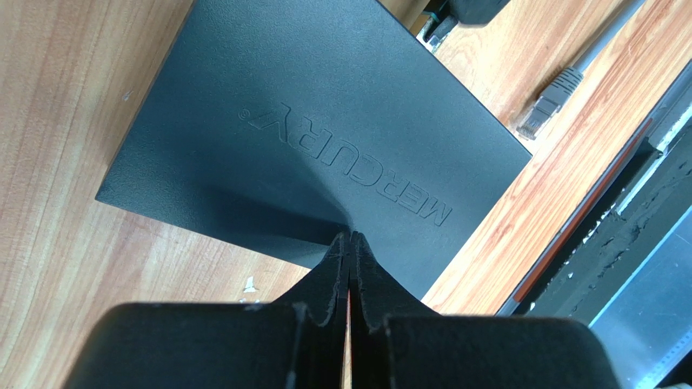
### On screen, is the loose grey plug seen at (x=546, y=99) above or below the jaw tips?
above

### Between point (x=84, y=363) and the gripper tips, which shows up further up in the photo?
the gripper tips

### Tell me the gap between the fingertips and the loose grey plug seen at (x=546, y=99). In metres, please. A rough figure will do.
0.14 metres

